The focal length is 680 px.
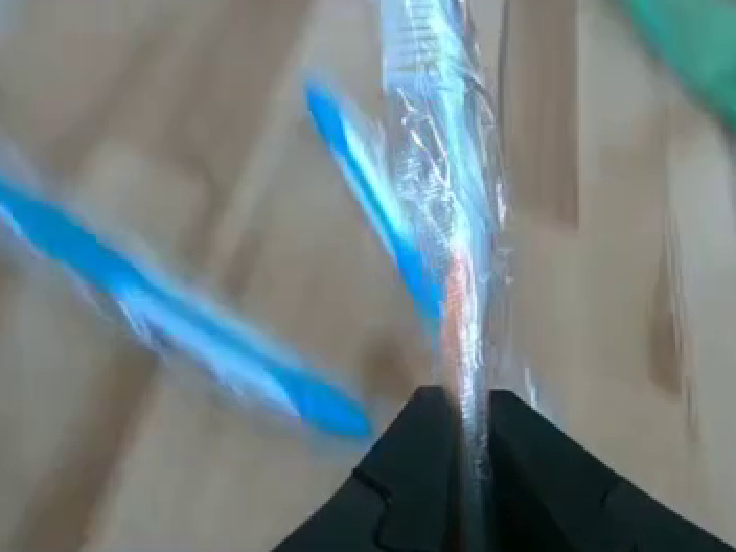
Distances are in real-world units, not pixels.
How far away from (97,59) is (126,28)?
0.85 inches

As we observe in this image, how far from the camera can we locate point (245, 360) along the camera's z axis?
0.20 m

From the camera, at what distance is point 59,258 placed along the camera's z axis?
0.634 feet

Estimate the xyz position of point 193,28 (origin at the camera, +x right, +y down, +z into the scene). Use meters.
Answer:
(-0.067, -0.096, 0.271)

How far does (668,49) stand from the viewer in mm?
380

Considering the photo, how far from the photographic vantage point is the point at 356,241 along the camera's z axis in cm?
23.7

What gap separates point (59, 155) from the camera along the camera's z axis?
0.22 metres

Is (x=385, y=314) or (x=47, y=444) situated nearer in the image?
(x=47, y=444)

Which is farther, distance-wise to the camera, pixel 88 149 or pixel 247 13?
pixel 247 13

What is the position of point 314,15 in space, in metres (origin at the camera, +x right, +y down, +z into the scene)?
(-0.023, -0.112, 0.301)

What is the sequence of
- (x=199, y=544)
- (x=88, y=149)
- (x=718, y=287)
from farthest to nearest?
(x=718, y=287), (x=88, y=149), (x=199, y=544)

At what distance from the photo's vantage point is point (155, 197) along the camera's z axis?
22.2 cm

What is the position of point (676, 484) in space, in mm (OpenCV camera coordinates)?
(105, 71, 221)

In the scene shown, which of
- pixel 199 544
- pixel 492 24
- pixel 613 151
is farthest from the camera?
pixel 492 24

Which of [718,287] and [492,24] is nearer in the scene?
[718,287]

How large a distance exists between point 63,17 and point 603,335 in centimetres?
22.8

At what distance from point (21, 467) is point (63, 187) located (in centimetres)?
8.8

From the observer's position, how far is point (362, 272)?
0.757 ft

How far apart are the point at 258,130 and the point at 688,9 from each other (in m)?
0.30

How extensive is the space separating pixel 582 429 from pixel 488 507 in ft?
0.49

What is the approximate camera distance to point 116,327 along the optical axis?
19.2 centimetres

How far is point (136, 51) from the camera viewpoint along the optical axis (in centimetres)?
25.5

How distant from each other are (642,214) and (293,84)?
0.16m
